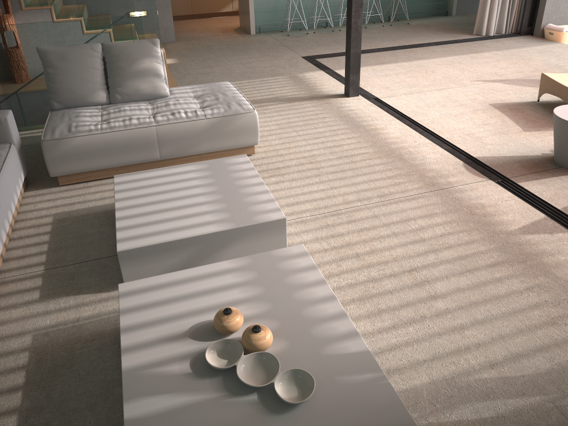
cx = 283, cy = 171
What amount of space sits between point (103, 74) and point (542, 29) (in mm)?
6771

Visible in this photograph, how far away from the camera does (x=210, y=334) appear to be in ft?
6.39

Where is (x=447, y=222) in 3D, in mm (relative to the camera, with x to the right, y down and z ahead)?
(1021, 318, 3063)

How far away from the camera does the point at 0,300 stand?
2532mm

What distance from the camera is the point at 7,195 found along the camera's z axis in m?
2.98

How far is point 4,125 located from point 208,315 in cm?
226

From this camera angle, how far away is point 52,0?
6.14m

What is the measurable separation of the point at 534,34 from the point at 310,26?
3699 mm

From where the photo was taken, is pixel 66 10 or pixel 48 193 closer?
pixel 48 193

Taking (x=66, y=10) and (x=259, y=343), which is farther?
(x=66, y=10)

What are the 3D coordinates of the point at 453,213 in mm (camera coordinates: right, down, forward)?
(1090, 270, 3154)

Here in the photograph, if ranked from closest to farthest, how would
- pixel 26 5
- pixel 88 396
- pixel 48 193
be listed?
1. pixel 88 396
2. pixel 48 193
3. pixel 26 5

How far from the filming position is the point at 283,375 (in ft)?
5.68

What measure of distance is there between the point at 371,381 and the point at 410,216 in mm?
1571

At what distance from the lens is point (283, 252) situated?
2423mm

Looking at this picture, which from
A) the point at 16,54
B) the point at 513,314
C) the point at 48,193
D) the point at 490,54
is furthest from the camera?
the point at 490,54

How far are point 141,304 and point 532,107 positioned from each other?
14.3 ft

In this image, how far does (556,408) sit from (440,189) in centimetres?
173

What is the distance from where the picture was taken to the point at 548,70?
6.08 metres

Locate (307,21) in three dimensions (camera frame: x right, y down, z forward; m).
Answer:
(0.41, -2.71, 8.83)

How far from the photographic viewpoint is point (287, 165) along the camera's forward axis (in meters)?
3.85

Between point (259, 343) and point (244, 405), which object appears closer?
point (244, 405)

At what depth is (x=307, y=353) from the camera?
185cm
